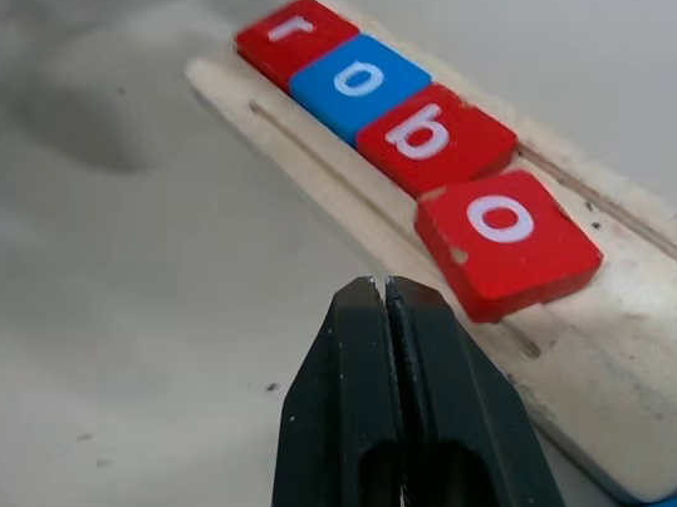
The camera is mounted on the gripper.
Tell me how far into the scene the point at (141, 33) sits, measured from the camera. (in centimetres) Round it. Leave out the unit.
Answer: 18
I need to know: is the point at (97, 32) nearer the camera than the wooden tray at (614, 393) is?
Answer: no
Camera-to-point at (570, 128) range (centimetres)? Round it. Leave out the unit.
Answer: 13
